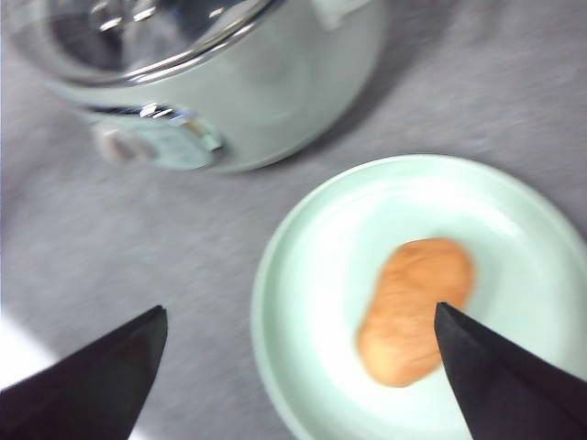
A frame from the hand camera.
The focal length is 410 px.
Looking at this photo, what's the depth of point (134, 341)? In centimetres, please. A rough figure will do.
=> about 10 centimetres
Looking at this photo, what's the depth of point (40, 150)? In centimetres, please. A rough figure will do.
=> about 43 centimetres
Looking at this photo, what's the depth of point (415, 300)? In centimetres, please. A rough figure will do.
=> about 22 centimetres
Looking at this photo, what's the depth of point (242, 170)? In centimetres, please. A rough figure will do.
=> about 34 centimetres
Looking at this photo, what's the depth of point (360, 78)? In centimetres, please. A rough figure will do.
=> about 29 centimetres
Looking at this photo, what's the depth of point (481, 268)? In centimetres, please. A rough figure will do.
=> about 26 centimetres
